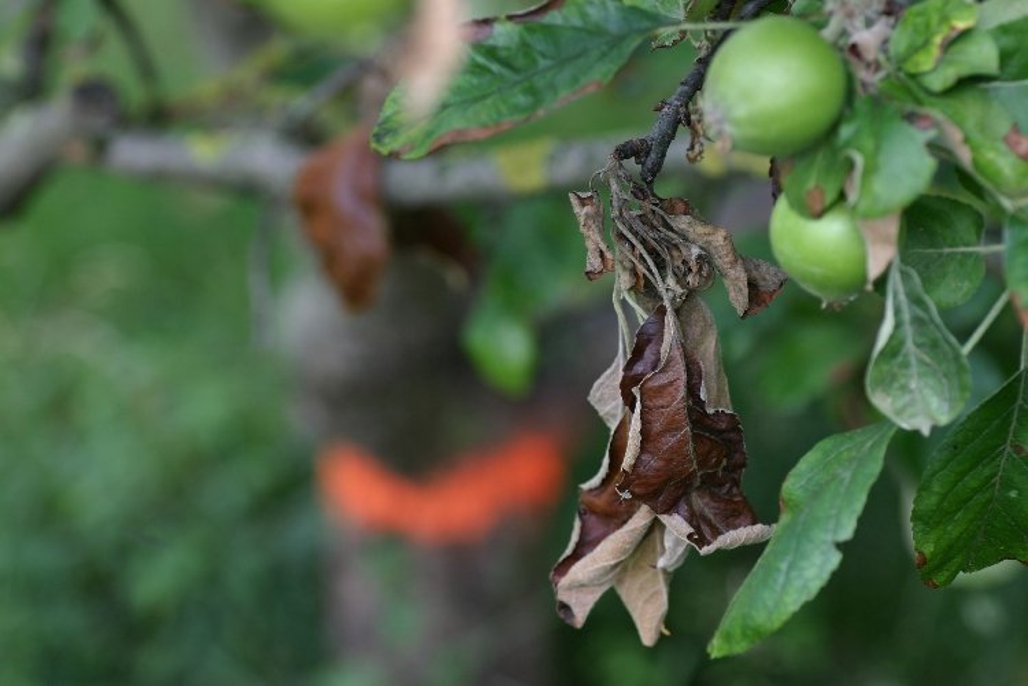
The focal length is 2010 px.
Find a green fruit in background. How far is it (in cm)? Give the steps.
Position in the image: (773, 87)
Endpoints: (706, 126), (835, 51)
Size in the image = sqrt((835 - 706)^2 + (126 - 51)^2) = 149 px
Actual size ≈ 3.1 cm
Distance from the camera = focal length * actual size / size in the image = 2010 * 3.1 / 149 = 41.8 cm
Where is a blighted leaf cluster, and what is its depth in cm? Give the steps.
Position in the image: (662, 408)
Endpoints: (646, 642), (675, 202)
Size in the image = sqrt((675 - 646)^2 + (642 - 202)^2) = 441 px
Actual size ≈ 10.4 cm
Distance from the camera = focal length * actual size / size in the image = 2010 * 10.4 / 441 = 47.4 cm
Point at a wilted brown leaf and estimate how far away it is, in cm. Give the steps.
Position in the image: (686, 443)
Endpoints: (650, 317), (710, 542)
Size in the image = sqrt((710 - 650)^2 + (542 - 317)^2) = 233 px
Actual size ≈ 5.5 cm
Distance from the camera = focal length * actual size / size in the image = 2010 * 5.5 / 233 = 47.4 cm
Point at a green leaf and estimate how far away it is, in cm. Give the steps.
Position in the image: (803, 535)
Endpoints: (721, 656), (880, 423)
Size in the image = sqrt((880 - 721)^2 + (656 - 423)^2) = 282 px
Actual size ≈ 6.4 cm
Distance from the camera = focal length * actual size / size in the image = 2010 * 6.4 / 282 = 45.6 cm
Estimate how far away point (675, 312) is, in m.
0.47
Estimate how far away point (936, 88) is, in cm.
42.3
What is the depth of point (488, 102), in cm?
45.4
